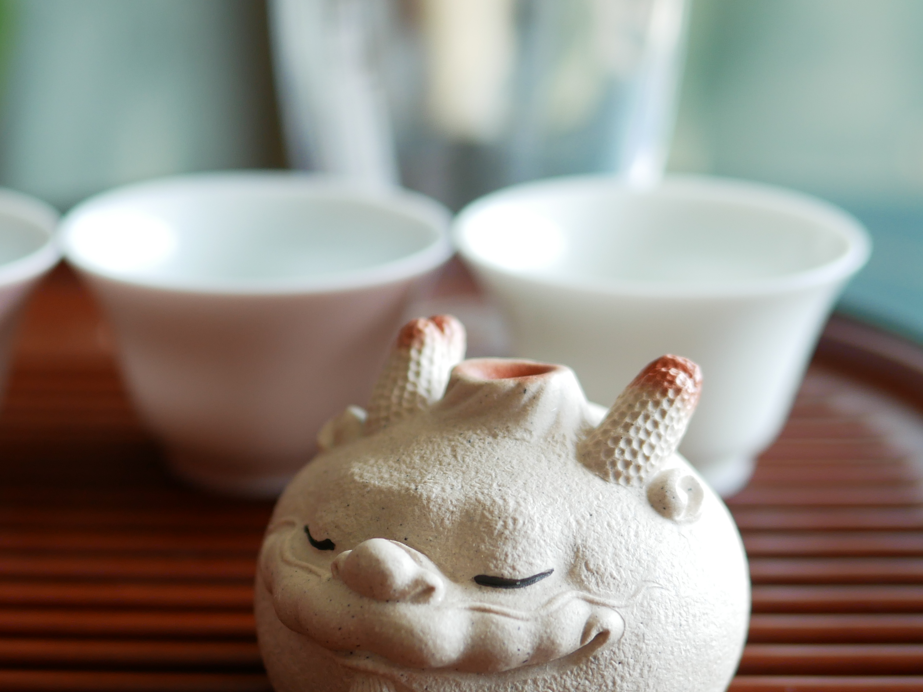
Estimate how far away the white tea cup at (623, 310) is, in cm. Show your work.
Endpoints: (466, 207), (785, 420)
Real span ≈ 6.2 cm
Span in the image = √((785 - 466)² + (420 - 207)²) = 384 px
Focal length ≈ 2440 px
Distance from the camera = focal length × real span / span in the image = 2440 × 6.2 / 384 = 39.4 cm
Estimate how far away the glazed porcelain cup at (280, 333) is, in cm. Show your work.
Endpoints: (64, 250), (452, 250)
Real span ≈ 6.4 cm
Span in the image = 452 - 64 = 388 px
Distance from the camera = focal length × real span / span in the image = 2440 × 6.4 / 388 = 40.2 cm
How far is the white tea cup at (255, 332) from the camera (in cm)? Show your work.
Endpoints: (64, 254), (450, 254)
Real span ≈ 6.4 cm
Span in the image = 450 - 64 = 386 px
Distance from the camera = focal length × real span / span in the image = 2440 × 6.4 / 386 = 40.5 cm
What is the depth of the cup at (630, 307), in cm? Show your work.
Endpoints: (470, 203), (787, 417)
Real span ≈ 6.2 cm
Span in the image = √((787 - 470)² + (417 - 203)²) = 382 px
Distance from the camera = focal length × real span / span in the image = 2440 × 6.2 / 382 = 39.6 cm
